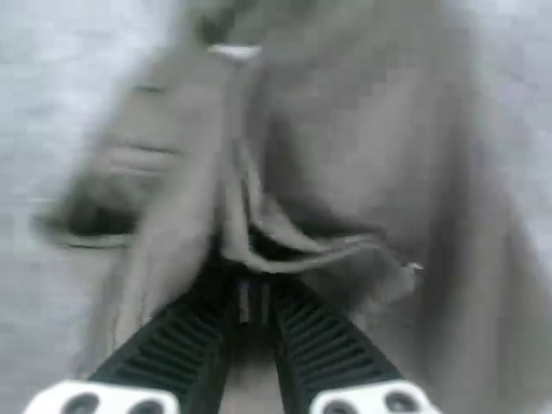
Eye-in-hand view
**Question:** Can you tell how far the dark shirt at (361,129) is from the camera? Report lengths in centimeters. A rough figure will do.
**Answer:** About 11 cm from the camera.

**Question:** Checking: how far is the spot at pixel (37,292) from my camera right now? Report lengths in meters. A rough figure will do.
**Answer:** That's 0.14 m.

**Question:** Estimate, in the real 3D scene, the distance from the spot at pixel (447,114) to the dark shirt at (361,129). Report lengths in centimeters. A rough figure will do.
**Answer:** I get 3 cm.

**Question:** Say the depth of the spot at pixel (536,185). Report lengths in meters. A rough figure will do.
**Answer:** 0.13 m.

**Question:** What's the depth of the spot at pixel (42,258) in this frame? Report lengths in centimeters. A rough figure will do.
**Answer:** Estimated at 14 cm.

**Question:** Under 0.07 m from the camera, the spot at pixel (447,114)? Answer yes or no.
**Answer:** no

